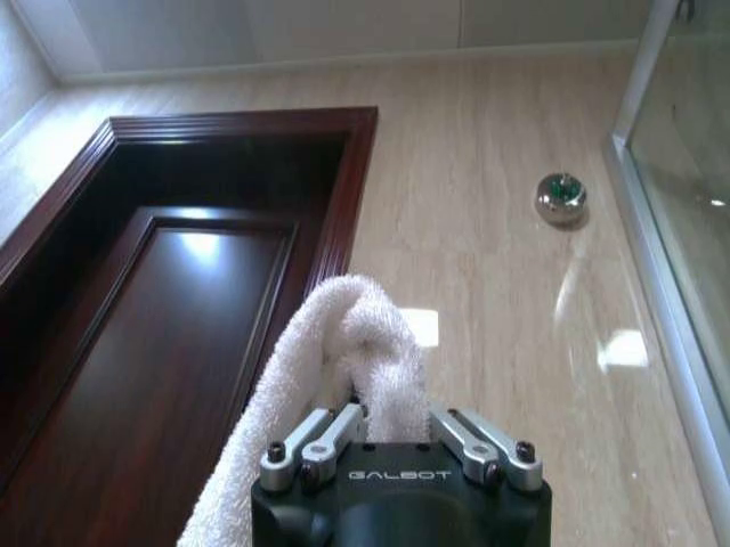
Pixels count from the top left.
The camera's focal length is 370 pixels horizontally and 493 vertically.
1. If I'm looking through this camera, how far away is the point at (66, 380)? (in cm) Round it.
77 cm
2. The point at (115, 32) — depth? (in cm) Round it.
120 cm
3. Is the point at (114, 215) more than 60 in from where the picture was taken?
Nope
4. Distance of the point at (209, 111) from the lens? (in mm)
1087 mm
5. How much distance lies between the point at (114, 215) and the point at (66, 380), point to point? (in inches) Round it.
15 in
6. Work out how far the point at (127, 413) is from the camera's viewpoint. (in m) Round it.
0.72 m
